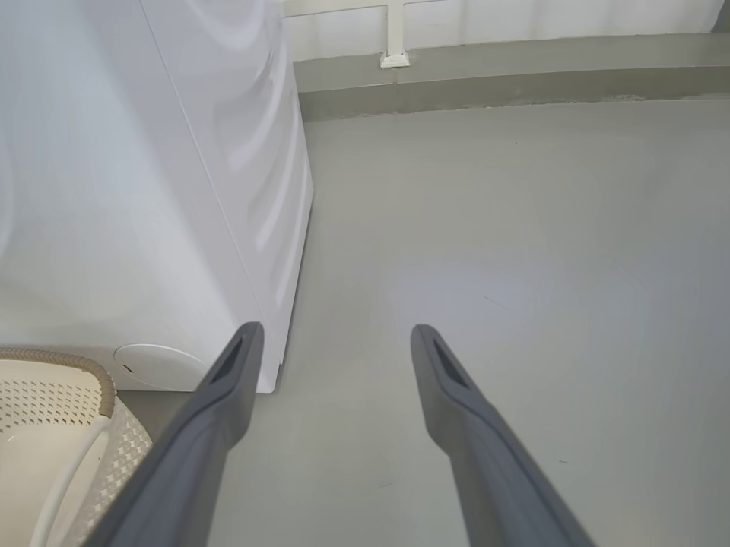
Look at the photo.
Of the two, point column 647, row 381 and the washing machine near column 105, row 191, the one nearest the camera is the washing machine near column 105, row 191.
Of the two, point column 601, row 190 and point column 442, row 491, the one nearest the camera is point column 442, row 491.
Of the two, point column 393, row 287 and point column 352, row 365, the one nearest the camera is point column 352, row 365.
The actual distance between point column 491, row 329 and point column 726, row 457 is close to 22.3 centimetres.
